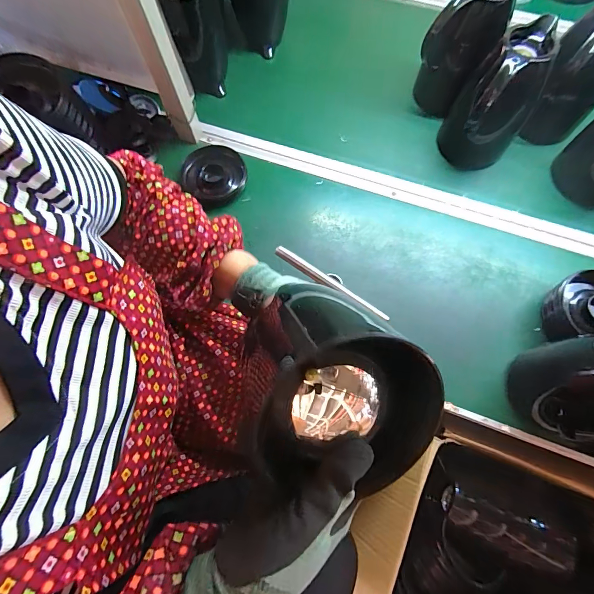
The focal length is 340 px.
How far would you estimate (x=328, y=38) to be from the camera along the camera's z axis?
0.84 meters

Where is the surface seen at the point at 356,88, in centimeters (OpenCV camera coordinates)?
(13.2, -46.3, 76.3)

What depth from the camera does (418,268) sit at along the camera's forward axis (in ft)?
1.96

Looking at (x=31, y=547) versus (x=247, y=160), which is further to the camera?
(x=247, y=160)

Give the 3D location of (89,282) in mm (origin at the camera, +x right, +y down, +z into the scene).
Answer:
(-153, -11, 254)

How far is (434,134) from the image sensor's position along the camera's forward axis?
27.04 inches

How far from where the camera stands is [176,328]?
442 millimetres

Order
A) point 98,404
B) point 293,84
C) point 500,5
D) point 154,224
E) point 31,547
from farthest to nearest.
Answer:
1. point 293,84
2. point 500,5
3. point 154,224
4. point 98,404
5. point 31,547

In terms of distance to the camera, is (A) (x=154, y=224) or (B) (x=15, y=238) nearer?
(B) (x=15, y=238)

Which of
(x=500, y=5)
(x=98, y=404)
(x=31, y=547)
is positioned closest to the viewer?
(x=31, y=547)

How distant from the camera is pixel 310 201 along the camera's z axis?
2.113 ft

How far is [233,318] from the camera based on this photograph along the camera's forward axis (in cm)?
50.6

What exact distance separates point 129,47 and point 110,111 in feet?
0.49

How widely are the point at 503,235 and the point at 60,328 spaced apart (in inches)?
26.23

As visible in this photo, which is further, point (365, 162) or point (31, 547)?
point (365, 162)

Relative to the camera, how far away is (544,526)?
0.54 m

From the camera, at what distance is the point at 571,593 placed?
1.747 feet

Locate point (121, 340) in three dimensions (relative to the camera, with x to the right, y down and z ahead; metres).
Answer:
(-0.142, 0.035, 0.277)

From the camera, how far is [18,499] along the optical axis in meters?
0.20

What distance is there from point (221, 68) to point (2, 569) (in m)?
0.78

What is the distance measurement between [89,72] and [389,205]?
25.18 inches

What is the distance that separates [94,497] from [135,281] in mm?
167

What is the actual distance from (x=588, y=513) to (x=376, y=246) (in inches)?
21.46
